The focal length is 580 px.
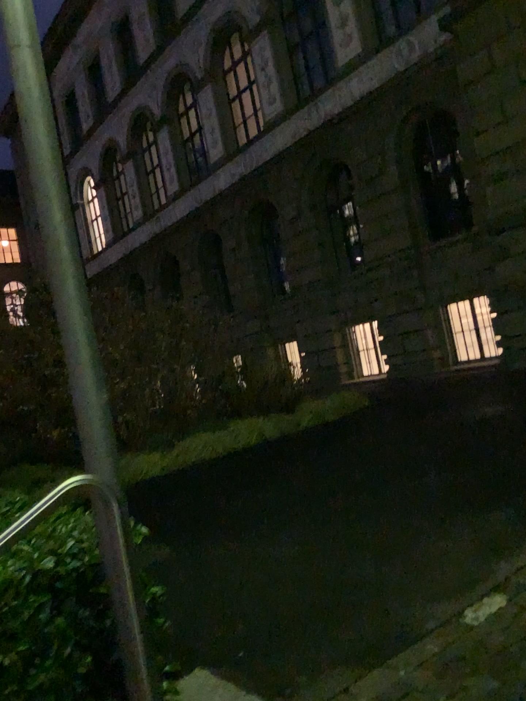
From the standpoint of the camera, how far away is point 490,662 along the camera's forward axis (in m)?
2.01

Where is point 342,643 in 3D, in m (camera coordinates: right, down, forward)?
(0.32, 1.21, 2.34)

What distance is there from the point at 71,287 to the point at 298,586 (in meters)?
2.03

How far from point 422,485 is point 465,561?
5.38 ft

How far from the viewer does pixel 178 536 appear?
4668 mm

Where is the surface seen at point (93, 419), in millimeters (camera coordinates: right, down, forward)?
(-557, 252, 1928)

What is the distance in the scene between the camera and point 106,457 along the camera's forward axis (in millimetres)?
1778

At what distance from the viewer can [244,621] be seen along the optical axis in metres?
2.76

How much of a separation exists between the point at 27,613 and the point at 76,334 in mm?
1023

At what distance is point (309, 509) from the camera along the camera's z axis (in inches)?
182

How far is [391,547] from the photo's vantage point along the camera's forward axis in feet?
11.0

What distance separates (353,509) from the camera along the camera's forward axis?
14.2 ft

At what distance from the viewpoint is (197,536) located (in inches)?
179

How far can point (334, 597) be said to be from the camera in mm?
2832

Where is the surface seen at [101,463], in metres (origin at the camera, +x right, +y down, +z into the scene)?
(-0.48, 0.36, 1.73)
